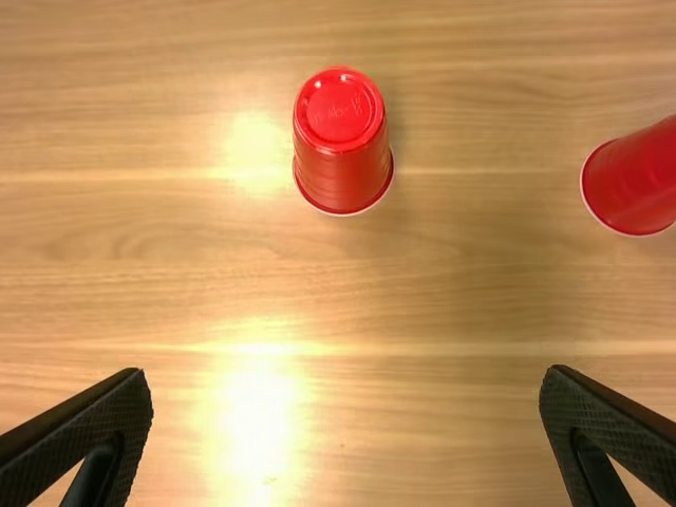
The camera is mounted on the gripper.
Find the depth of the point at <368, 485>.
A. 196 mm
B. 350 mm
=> B
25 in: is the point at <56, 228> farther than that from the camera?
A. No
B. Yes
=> A
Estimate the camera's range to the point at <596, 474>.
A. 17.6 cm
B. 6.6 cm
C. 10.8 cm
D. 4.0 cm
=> B
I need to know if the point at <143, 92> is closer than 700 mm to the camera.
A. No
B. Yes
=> B
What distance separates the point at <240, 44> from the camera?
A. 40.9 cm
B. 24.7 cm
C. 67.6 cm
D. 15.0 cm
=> A
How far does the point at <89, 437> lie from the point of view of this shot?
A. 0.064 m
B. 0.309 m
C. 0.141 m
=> A
